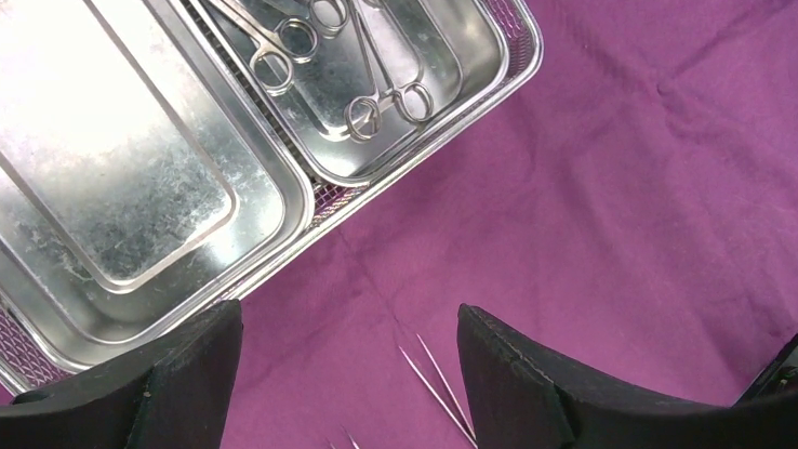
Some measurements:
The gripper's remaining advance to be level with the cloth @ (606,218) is 19 cm.
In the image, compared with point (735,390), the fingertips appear higher.
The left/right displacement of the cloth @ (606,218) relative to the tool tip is 21 cm to the right.
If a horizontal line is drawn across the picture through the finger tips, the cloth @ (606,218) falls above it.
